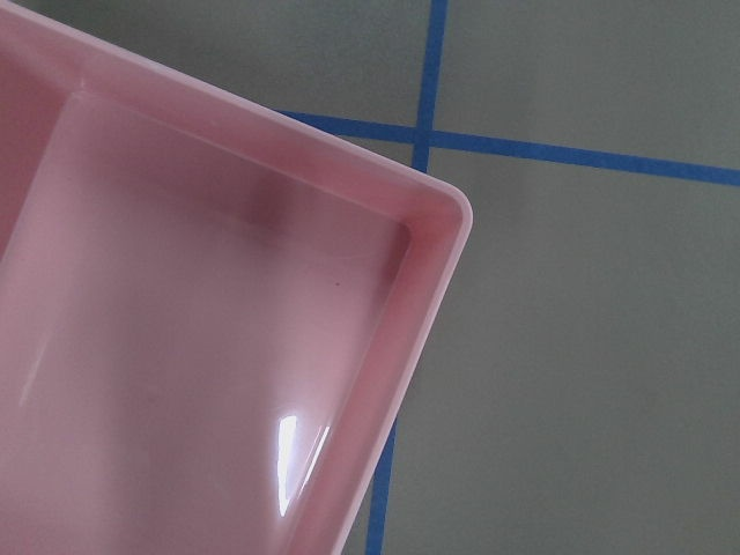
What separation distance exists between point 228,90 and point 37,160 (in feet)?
0.380

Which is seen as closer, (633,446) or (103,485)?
(103,485)

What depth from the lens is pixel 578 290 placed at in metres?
0.334

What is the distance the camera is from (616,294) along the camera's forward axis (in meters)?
0.335

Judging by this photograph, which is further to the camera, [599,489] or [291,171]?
[599,489]

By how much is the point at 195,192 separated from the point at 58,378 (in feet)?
0.448

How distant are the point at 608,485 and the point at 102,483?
31.1cm

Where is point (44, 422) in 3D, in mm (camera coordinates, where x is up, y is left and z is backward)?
(-87, 193, -315)

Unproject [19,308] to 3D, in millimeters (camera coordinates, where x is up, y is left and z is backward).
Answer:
(-19, 206, -312)

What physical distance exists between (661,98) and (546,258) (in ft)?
0.404

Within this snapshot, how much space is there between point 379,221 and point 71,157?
183mm

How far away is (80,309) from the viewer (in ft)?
1.031

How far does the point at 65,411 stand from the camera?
12.43 inches

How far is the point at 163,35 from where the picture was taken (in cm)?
31.6

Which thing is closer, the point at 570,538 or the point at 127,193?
the point at 127,193

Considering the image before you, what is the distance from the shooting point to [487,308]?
331 millimetres

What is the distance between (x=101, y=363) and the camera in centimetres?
31.6

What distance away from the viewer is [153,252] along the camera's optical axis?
31.5cm

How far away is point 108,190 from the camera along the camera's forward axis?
312mm

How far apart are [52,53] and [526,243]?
276mm

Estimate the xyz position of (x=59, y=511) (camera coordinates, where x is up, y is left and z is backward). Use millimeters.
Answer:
(-140, 185, -316)
